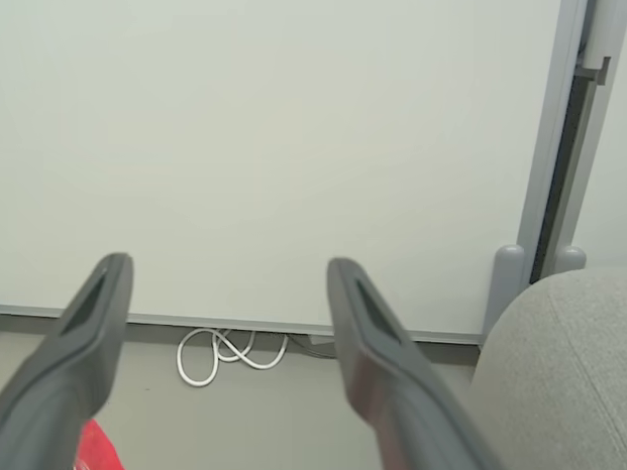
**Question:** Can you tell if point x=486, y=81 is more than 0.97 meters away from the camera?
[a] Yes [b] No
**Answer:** [b]

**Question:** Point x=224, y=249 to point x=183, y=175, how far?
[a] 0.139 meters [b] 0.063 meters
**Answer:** [a]

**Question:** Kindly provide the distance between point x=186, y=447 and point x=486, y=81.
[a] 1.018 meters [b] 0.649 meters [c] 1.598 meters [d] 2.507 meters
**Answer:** [b]

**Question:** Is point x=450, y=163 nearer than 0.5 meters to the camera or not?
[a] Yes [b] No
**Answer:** [b]

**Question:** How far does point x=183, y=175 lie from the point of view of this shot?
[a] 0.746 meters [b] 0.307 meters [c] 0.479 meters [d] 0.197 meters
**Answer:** [a]

